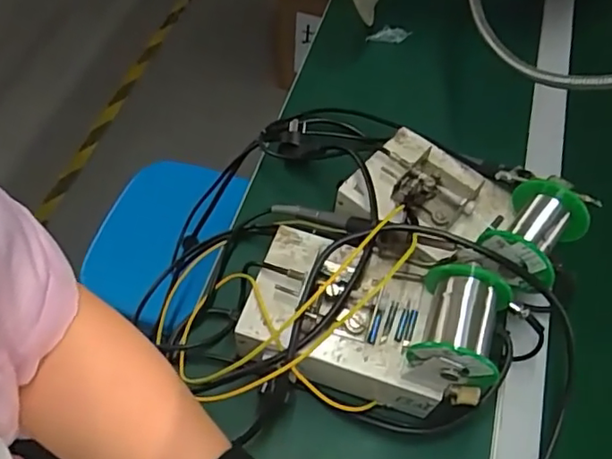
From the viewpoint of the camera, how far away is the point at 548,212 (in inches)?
19.34

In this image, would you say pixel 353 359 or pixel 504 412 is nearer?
pixel 353 359

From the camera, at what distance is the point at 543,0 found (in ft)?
2.594

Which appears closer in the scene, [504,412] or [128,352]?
[128,352]

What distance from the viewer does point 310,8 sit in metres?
1.559

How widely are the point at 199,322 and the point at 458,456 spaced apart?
0.875 ft

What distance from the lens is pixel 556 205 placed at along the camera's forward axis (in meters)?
0.492

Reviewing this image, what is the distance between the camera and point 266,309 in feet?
1.606

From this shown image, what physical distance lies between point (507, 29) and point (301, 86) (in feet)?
1.178

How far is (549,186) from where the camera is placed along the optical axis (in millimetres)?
490

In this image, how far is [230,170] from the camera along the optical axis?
713 millimetres

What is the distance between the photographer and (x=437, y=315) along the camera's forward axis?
43.9cm

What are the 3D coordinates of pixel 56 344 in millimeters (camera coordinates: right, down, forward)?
(-135, 63, 312)

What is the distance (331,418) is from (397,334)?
10.2 cm

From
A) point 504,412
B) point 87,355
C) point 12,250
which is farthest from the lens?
point 504,412

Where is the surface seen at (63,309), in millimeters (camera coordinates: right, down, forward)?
(-133, 44, 316)

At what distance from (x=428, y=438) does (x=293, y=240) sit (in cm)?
21.4

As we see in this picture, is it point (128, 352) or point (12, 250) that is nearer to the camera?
point (12, 250)

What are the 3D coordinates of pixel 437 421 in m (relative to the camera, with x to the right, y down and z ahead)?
(0.118, 0.172, 0.503)

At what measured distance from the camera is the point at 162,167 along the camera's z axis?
0.976m

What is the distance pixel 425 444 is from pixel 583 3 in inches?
44.24

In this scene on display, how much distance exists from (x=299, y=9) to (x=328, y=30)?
917mm

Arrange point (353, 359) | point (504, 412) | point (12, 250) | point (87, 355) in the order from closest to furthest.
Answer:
point (12, 250), point (87, 355), point (353, 359), point (504, 412)
